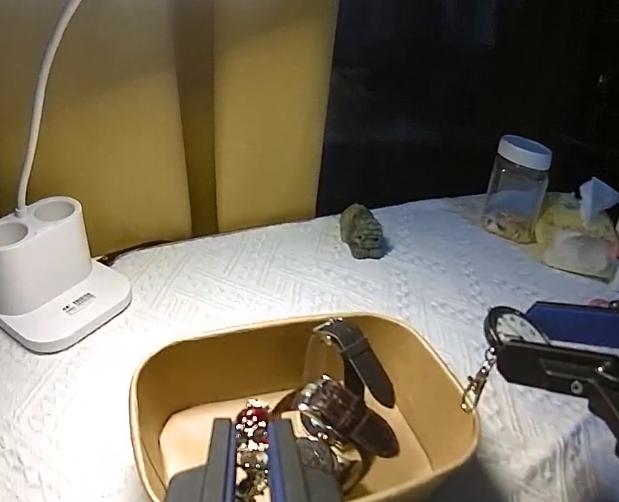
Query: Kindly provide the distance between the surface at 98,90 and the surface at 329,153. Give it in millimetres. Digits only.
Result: 265
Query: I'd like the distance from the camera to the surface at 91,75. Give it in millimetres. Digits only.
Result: 316
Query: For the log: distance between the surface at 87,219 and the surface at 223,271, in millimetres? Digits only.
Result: 134
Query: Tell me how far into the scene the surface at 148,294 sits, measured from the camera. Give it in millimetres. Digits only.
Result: 358
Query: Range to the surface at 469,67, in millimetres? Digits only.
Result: 565
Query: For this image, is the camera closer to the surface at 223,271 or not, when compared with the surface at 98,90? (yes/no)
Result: no
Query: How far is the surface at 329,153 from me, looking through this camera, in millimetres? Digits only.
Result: 511
